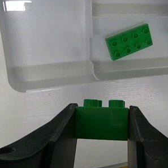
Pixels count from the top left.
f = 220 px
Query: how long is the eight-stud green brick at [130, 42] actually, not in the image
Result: 6.5 centimeters
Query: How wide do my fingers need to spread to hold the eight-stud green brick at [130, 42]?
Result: 3.2 centimeters
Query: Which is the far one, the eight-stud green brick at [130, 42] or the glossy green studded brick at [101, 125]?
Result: the eight-stud green brick
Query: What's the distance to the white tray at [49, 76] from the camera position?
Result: 30.3 centimeters
